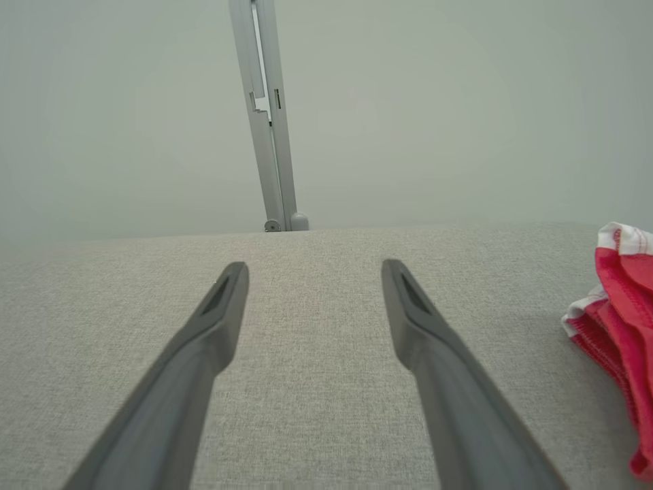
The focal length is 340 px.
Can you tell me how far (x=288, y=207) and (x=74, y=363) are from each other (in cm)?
54.0

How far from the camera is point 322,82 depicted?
0.614 metres

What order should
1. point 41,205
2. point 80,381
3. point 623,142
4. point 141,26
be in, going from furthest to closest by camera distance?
point 41,205, point 623,142, point 141,26, point 80,381

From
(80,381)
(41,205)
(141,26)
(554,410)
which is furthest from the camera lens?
(41,205)

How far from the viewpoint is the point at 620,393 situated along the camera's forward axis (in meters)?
0.214

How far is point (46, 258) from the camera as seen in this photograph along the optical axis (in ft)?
1.315

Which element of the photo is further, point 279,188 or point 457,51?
point 279,188

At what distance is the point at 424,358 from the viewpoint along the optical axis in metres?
0.079

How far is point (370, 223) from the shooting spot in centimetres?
75.6

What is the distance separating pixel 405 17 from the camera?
0.559 meters

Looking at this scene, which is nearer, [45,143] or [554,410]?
[554,410]

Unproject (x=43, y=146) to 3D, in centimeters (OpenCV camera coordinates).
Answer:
(-60.4, -21.1, 66.3)

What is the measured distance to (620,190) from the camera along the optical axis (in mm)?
697

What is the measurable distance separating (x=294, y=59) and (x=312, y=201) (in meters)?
0.278

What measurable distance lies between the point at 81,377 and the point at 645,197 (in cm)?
97.2

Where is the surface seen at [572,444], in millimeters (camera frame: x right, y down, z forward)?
(137, 111, 190)

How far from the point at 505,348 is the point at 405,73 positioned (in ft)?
1.706

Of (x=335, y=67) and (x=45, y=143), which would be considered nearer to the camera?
(x=335, y=67)

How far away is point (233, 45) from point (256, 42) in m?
0.040

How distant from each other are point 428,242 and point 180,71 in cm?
53.9

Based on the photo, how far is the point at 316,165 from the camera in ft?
2.281

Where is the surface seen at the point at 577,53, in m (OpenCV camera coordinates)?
(0.426, -0.325, 0.578)

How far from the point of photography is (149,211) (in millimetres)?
738
